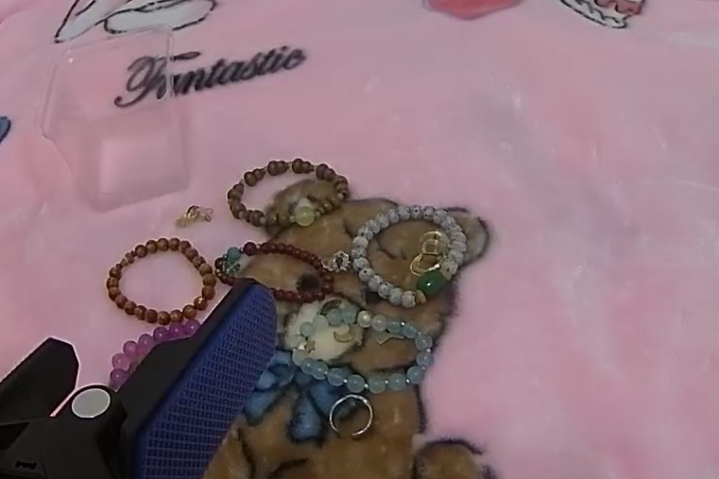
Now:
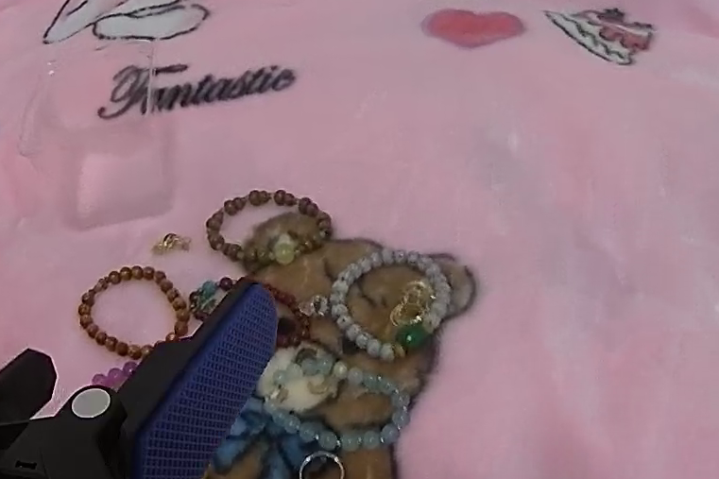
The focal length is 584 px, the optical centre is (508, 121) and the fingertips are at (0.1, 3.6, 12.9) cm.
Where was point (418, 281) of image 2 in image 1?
[434, 232]
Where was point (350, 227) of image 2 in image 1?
[366, 188]
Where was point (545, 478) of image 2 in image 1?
[565, 410]
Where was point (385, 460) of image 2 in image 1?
[411, 400]
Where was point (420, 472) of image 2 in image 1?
[446, 409]
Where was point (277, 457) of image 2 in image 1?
[306, 404]
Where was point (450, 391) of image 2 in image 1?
[470, 332]
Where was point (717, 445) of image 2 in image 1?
out of view
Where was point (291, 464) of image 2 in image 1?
[321, 410]
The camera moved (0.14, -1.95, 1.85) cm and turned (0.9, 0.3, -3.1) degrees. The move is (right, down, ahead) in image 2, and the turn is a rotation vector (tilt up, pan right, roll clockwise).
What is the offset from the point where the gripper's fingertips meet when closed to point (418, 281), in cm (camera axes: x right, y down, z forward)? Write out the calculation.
Match in image 1: (434, 232)
Lens distortion: small
With the camera's turn undone = (434, 232) rotated by (-0.9, -0.3, 3.1) degrees = (424, 237)
Disparity in y = 237 − 281 = -44 px
Pixels from centre = 237 − 121 = 116 px
Depth = (focal length × move down − pixels from centre × move ahead) / disparity = (584 × (-1.95) − 116 × 1.85) / (-44) = (-1138.8 − 214.6) / (-44) = -1353.4 / (-44) = 30.8 cm
Right of the camera ≈ -5.0 cm
Down from the camera ≈ 8.8 cm
Offset = (right, down, depth) − fingertips = (-5.0, 8.8, 30.8) − (0.1, 3.6, 12.9) = (-5.1, 5.2, 17.9) cm
Would closing now pinch that exact spot? no
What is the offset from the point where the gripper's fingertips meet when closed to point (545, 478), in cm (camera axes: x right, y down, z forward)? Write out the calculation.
Match in image 1: (565, 410)
Lens distortion: too large to triangulate
Depth by eye ≈ 21.1 cm
Right of the camera ≈ 1.5 cm
Down from the camera ≈ 15.0 cm
Offset = (right, down, depth) − fingertips = (1.5, 15.0, 21.1) − (0.1, 3.6, 12.9) = (1.4, 11.4, 8.2) cm
Would closing now pinch that exact spot? no
